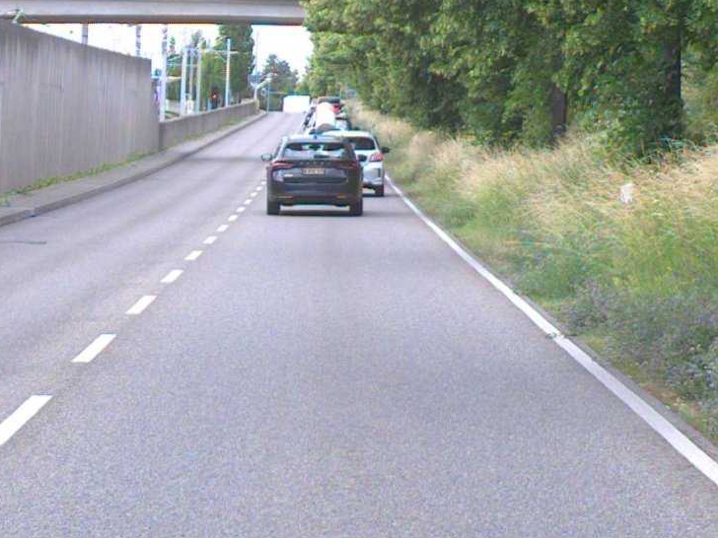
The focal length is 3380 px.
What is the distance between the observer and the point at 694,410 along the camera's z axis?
1927 cm

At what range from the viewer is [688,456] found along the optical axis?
1640 cm

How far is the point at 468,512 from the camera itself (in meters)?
13.8

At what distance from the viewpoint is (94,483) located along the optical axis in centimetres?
1485

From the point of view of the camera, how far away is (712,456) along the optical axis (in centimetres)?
1638

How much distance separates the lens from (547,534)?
13.2 meters

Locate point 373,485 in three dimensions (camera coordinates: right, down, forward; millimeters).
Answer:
(61, 947, 14889)

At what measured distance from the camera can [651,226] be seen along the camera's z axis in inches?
1188

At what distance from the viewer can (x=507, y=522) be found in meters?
13.5

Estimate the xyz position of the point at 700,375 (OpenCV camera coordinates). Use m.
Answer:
(2.06, 0.64, 20.44)

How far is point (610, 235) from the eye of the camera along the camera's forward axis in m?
32.2
